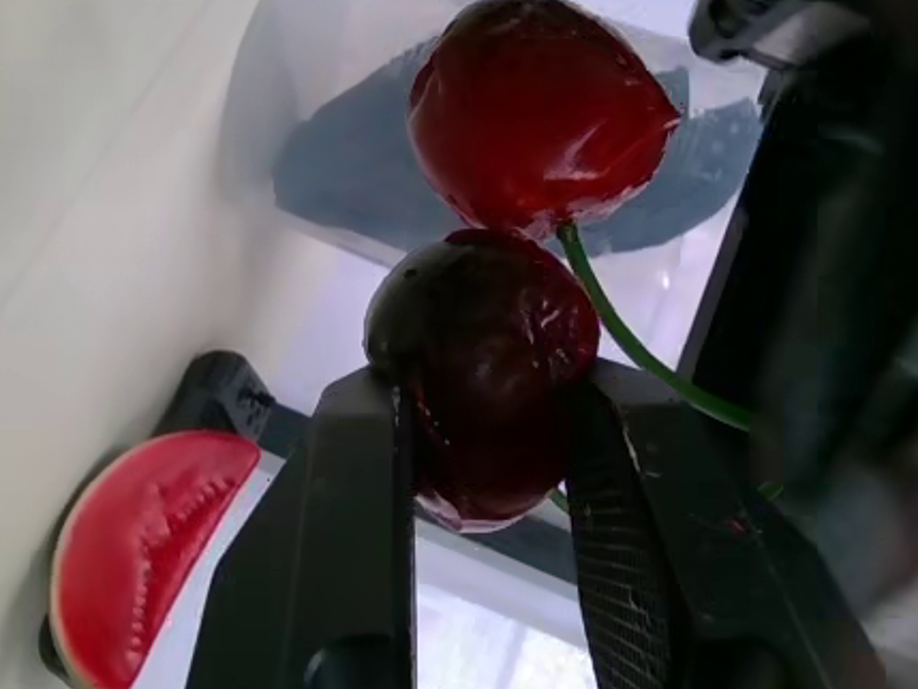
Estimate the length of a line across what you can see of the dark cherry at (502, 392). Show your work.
Real size ≈ 3.2 cm
Opposite edges: (448, 236), (540, 501)
Size in pixels = √((540 − 448)² + (501 − 236)²) = 281 px
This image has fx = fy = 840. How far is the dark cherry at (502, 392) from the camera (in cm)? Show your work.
Distance = focal length × real size / size in pixels = 840 × 3.2 / 281 = 9.6 cm
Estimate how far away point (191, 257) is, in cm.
45.4
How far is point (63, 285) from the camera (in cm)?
33.8
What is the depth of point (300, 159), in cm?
43.0
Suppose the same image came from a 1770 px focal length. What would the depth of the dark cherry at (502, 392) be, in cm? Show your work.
Distance = focal length × real size / size in pixels = 1770 × 3.2 / 281 = 20.2 cm
